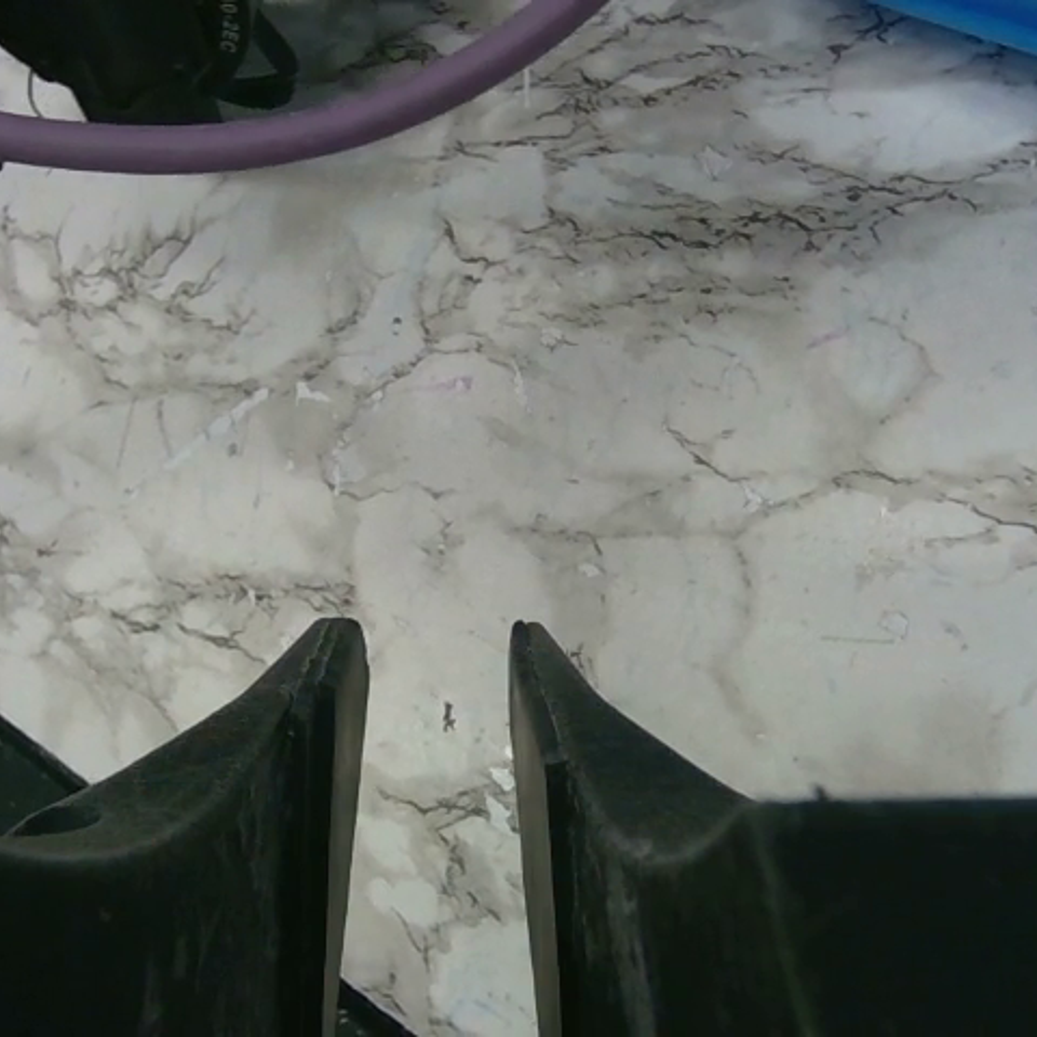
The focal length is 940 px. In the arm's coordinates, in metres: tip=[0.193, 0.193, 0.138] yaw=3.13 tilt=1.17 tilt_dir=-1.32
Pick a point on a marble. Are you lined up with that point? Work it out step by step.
Marble: at (809, 361)
Going straight down, the gripper lands at: (693, 680)
Offset right in the picture: about 0.038 m
Offset up in the picture: about 0.082 m
Picture right, in the arm's axes = (cos(yaw), sin(yaw)) = (cos(3.13), sin(3.13)) = (-1.000, 0.012)
Picture up, in the arm's axes = (-sin(yaw), cos(yaw)) = (-0.012, -1.000)
Move = offset right * picture right + offset up * picture up = 0.038 * (-1.000, 0.012) + 0.082 * (-0.012, -1.000) = (-0.039, -0.082) m
Goal = tip + move = (0.193, 0.193) + (-0.039, -0.082) = (0.154, 0.111) m
Distance to move = sqrt((-0.039)^2 + (-0.082)^2) = 0.091 m
Lined up (within 0.02 m)? 0.091 >= 0.02, so no
